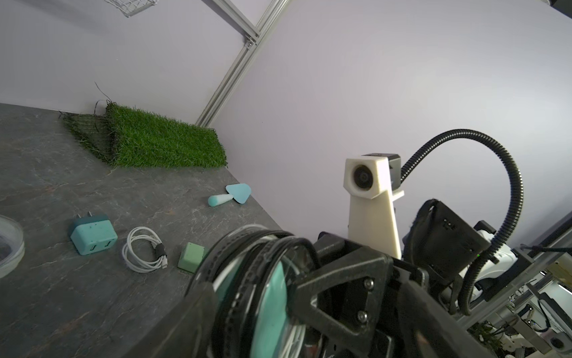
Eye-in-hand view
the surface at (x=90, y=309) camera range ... 30.7 cm
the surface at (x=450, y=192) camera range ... 63.4 cm
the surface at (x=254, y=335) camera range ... 9.4 cm
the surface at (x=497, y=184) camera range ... 59.3 cm
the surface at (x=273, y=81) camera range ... 79.3 cm
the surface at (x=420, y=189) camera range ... 66.2 cm
